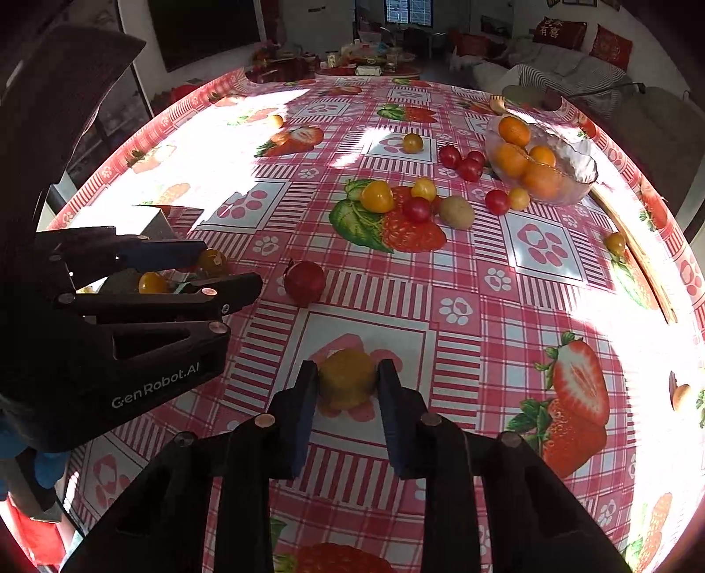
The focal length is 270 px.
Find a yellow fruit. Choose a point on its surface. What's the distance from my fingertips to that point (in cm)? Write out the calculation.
Where the fingertips would meet: pixel (347, 375), depth ≈ 12.9 cm
Yellow fruit: pixel (348, 383), depth ≈ 11.0 cm
Ahead = object depth − fingertip depth = 11.0 − 12.9 = -1.9 cm
Right of the fingertips ≈ 0.0 cm
Down from the fingertips ≈ -0.2 cm
Total distance = √(ahead² + right² + down²) = √((-1.9)² + 0.0² + (-0.2)²) = 1.9 cm
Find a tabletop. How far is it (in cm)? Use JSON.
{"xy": [520, 318], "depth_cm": 13.8}
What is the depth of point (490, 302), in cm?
14.4
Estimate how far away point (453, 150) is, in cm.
21.0
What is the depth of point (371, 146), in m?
0.252
